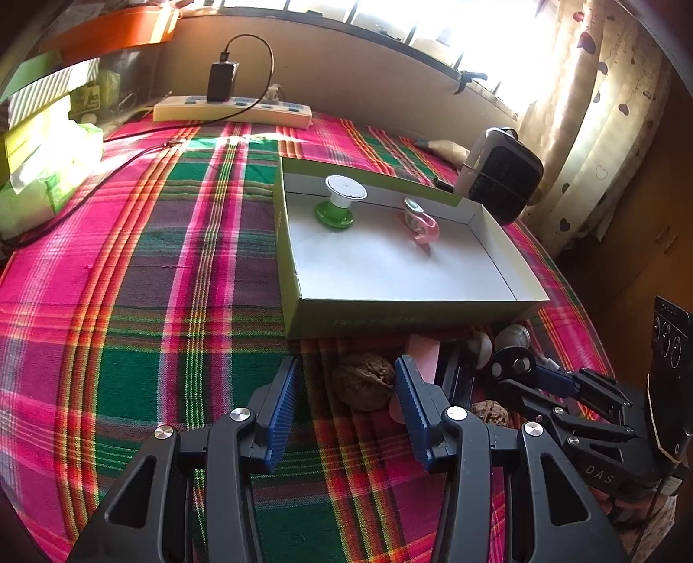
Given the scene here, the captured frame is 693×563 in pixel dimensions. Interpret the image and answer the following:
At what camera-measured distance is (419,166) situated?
0.409 m

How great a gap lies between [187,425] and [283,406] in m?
0.054

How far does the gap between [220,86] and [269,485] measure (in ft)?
1.515

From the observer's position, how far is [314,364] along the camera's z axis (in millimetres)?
137

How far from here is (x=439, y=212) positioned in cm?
28.2

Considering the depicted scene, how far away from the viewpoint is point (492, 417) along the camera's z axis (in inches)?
4.73

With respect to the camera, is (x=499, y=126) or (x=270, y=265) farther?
(x=499, y=126)

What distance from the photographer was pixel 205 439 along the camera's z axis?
6.8 centimetres

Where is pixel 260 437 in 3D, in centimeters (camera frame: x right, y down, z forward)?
(-2.6, 4.4, 7.0)

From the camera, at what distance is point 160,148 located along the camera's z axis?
0.701 feet

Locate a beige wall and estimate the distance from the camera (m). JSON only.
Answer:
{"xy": [346, 82], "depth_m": 0.449}

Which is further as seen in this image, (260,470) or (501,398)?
(501,398)

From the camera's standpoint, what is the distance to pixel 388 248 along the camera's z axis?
0.218 metres

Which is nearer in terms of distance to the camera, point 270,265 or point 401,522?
point 401,522

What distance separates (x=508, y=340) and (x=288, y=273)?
0.166 metres

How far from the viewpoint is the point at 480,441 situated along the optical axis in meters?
0.061

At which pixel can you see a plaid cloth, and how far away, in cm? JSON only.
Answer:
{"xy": [129, 269], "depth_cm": 12.8}

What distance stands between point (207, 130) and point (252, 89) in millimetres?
257

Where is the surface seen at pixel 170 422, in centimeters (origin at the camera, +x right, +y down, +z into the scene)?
(-8.1, 5.8, 9.3)
